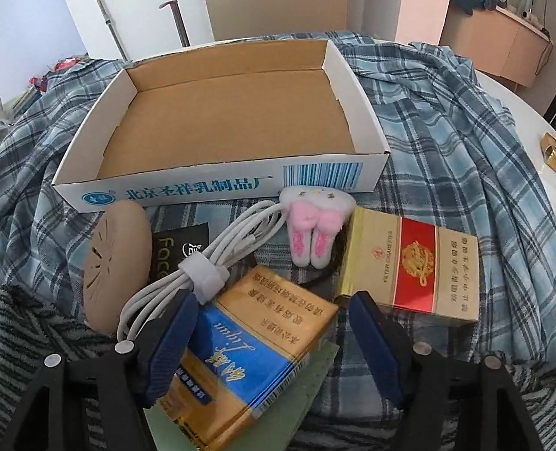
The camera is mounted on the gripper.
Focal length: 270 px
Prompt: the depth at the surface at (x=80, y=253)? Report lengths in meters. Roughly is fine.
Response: 0.16 meters

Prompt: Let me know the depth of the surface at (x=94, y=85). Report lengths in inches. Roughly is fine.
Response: 11 inches

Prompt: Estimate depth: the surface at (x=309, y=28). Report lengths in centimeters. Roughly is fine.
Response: 81 centimeters

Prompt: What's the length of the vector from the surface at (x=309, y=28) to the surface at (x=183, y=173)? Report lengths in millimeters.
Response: 991 millimeters

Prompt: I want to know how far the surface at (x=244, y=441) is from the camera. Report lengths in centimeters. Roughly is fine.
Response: 9 centimeters

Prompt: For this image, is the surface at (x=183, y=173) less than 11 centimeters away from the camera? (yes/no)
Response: no

